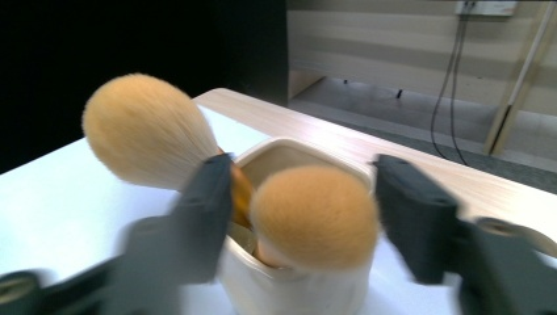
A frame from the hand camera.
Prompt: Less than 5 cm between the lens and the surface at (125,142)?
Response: No.

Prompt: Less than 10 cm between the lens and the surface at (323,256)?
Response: Yes.

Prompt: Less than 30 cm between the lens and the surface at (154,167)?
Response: Yes.

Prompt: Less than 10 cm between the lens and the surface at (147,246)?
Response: Yes.

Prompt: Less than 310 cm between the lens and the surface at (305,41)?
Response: Yes.

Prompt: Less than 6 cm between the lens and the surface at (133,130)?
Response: No.

